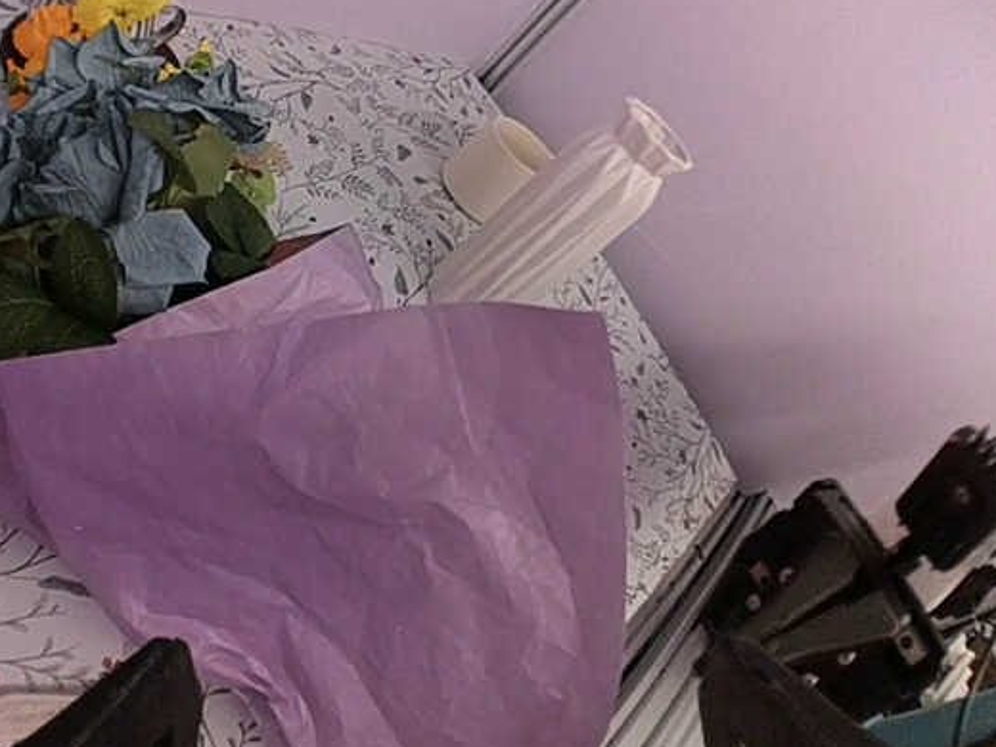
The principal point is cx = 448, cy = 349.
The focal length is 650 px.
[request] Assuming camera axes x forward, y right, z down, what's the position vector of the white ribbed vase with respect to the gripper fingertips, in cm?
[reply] (37.5, 8.2, -15.1)
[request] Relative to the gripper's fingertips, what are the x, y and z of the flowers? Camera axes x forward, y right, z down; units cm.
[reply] (13.7, -14.4, -11.7)
